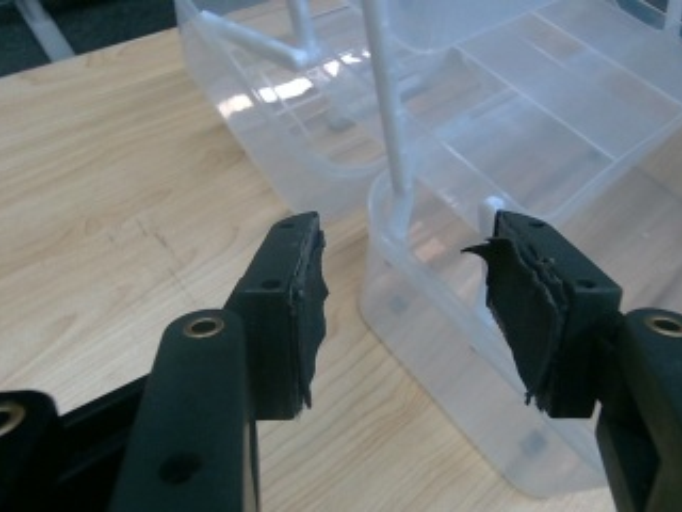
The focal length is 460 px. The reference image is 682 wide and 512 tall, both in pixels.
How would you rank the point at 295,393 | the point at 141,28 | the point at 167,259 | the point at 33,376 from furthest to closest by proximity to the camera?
the point at 141,28
the point at 167,259
the point at 33,376
the point at 295,393

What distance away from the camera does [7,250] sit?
31.2cm

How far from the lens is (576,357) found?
81mm

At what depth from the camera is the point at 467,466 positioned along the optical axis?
0.849 ft

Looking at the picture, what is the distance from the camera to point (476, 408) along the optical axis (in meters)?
0.260

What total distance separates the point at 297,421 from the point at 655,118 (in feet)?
0.882

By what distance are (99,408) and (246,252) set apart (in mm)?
258

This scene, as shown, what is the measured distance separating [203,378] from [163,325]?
24.6 cm

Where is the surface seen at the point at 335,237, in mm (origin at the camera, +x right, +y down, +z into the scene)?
(-3, -13, 338)

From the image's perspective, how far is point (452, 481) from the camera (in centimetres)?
25.4

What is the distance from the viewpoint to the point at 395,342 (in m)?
0.283

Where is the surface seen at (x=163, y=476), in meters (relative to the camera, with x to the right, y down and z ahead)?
(-0.019, 0.024, 0.051)

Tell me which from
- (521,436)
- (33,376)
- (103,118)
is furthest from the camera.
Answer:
(103,118)

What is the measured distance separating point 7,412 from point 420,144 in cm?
17.1

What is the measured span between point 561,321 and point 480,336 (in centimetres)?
12.2

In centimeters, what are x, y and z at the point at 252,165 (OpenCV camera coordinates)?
(-6.9, -7.2, 37.1)

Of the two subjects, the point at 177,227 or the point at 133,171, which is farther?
the point at 133,171

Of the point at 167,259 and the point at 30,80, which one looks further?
the point at 30,80

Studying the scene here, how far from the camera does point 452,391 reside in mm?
267

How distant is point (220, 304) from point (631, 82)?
0.293 m

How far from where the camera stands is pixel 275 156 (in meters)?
0.281

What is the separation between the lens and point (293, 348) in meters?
0.085
